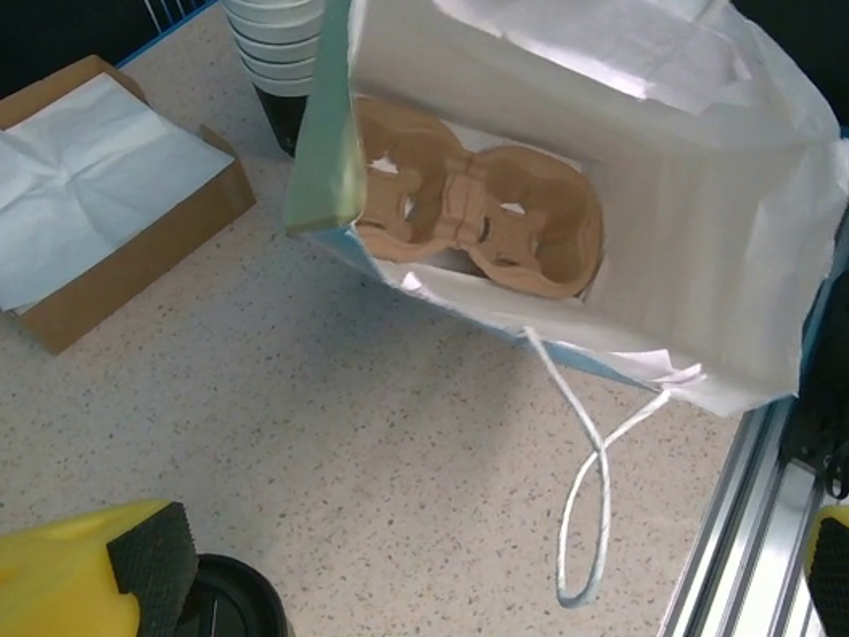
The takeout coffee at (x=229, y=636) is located 0.26 m from the end effector's fingertips.
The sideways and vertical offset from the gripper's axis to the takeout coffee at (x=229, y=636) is 0.12 m left and 0.19 m down.
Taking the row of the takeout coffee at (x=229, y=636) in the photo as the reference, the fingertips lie above it.
